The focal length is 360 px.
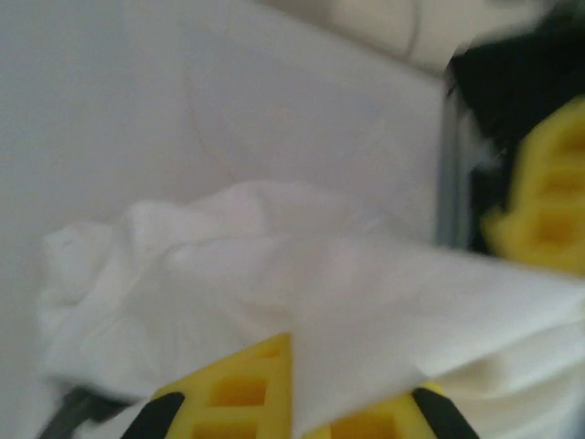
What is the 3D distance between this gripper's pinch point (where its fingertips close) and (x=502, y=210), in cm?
6.9

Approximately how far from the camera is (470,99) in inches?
4.96

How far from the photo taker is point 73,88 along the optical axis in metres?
0.363

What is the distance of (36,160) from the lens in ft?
1.033

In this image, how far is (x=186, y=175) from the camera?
349 millimetres

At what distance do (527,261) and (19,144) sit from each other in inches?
15.28

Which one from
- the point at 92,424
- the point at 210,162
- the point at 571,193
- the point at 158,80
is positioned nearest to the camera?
the point at 571,193

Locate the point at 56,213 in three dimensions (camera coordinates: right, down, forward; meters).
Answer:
(-0.198, -0.005, 0.297)

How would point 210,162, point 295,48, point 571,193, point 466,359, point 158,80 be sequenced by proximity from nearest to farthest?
1. point 466,359
2. point 571,193
3. point 210,162
4. point 158,80
5. point 295,48

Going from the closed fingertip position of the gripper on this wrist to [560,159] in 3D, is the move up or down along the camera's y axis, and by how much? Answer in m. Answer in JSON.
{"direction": "up", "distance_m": 0.051}

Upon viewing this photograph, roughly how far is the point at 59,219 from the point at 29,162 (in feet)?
0.215

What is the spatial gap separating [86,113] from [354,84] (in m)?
0.329

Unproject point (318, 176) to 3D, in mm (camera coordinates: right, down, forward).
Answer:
(28, -47, 394)

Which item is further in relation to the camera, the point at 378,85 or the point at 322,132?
the point at 378,85

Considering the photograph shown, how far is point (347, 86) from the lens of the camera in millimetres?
483

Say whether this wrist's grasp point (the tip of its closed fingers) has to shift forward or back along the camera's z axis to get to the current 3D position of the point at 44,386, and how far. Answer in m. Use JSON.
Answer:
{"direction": "forward", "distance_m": 0.145}

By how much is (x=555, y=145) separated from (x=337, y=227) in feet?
0.897

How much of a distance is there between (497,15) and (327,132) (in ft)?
1.059

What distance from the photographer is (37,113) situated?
337 millimetres

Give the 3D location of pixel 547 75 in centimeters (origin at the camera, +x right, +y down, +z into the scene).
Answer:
(7.6, -4.3, 10.6)

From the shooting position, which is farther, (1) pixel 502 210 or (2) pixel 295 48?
(2) pixel 295 48

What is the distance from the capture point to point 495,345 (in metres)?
0.067

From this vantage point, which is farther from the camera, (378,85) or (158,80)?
(378,85)

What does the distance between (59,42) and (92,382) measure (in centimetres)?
35.6

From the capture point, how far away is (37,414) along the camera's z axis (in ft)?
0.757

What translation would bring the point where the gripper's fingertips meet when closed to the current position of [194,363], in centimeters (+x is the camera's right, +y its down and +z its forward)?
(-6.9, 6.3, 15.0)

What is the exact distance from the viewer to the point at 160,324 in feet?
0.845
